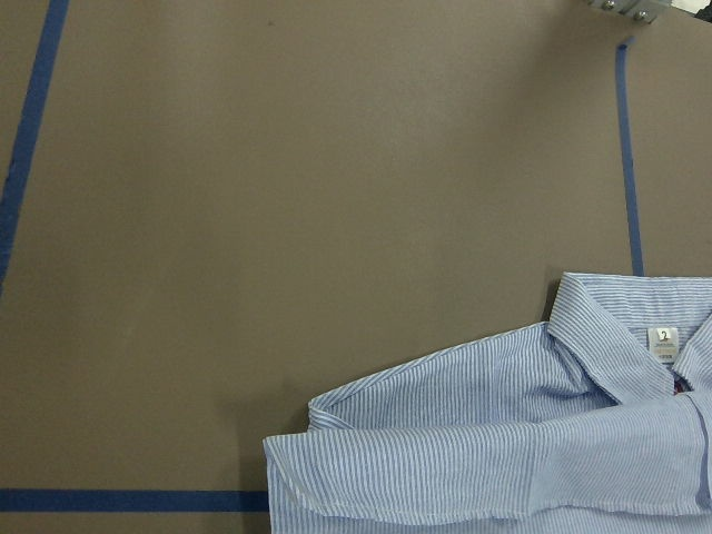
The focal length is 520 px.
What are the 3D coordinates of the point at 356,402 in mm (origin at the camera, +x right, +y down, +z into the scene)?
(0, 73, 284)

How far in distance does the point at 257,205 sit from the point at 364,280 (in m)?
0.08

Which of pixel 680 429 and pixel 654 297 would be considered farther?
pixel 654 297

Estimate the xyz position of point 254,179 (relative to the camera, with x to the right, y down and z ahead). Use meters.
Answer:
(-0.060, -0.053, 0.301)

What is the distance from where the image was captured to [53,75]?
0.28 meters

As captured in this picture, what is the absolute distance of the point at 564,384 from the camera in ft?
1.06

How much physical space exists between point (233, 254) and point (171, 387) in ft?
0.25

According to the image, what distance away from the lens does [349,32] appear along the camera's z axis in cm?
34.4

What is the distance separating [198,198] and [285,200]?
4.9cm

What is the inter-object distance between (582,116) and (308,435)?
12.13 inches

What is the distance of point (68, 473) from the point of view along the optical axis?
0.793 feet

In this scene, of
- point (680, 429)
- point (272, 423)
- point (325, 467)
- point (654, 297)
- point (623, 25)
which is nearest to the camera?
point (325, 467)

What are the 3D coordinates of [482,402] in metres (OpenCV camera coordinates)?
(0.075, 0.079, 0.308)

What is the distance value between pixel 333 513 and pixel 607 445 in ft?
0.55

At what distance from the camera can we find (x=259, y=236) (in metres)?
0.29

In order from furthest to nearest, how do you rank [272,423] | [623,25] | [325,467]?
[623,25] → [272,423] → [325,467]

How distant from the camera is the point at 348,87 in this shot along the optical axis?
1.096ft

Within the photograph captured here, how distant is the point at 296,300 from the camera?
0.958ft

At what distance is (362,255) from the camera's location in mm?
310

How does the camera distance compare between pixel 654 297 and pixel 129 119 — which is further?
pixel 654 297

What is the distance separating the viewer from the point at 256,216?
0.30 meters

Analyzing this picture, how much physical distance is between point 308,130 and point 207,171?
0.221 ft

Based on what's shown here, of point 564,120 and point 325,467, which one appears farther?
point 564,120
